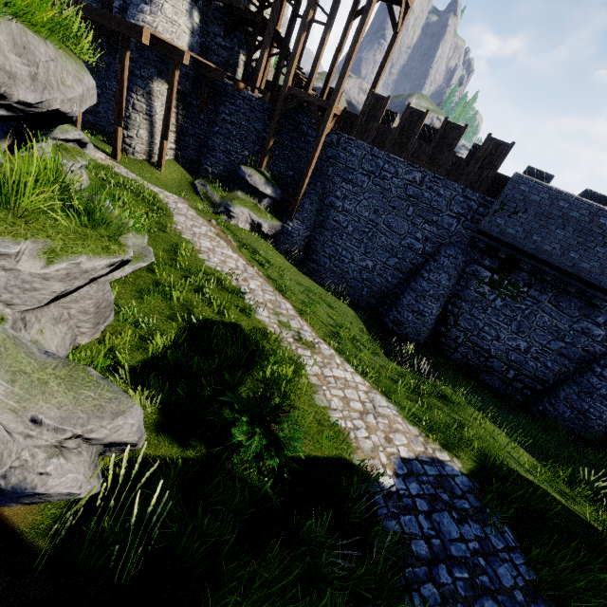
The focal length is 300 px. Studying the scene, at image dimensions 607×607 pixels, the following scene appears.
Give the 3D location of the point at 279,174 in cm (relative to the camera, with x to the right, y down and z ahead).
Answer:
(-144, -764, 1803)

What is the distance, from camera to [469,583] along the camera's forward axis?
461 cm

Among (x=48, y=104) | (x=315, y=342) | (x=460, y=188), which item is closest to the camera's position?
(x=48, y=104)

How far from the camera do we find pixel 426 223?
15.3 meters

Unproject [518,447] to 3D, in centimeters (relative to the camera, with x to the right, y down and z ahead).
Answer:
(640, 428, 905)

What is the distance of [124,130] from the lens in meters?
16.9

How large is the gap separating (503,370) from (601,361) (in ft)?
12.0

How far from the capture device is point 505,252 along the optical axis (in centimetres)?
1372

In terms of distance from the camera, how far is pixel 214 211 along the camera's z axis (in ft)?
55.9

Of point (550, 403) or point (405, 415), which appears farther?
point (550, 403)

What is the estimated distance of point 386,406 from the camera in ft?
24.3

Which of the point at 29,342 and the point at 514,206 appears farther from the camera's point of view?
the point at 514,206

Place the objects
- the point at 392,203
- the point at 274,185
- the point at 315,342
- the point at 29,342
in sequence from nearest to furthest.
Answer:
the point at 29,342
the point at 315,342
the point at 392,203
the point at 274,185

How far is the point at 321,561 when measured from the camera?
12.9ft

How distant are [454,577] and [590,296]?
1371 cm

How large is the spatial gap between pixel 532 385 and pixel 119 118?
2439 cm

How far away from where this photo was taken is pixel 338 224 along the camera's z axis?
17594mm

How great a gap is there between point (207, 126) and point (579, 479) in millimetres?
23040

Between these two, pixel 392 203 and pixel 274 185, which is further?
pixel 274 185

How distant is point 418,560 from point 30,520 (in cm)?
508

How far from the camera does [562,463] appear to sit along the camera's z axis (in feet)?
30.7

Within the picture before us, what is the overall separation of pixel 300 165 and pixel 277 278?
828 cm

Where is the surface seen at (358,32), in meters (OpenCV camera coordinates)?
(2.48, -12.12, 13.59)
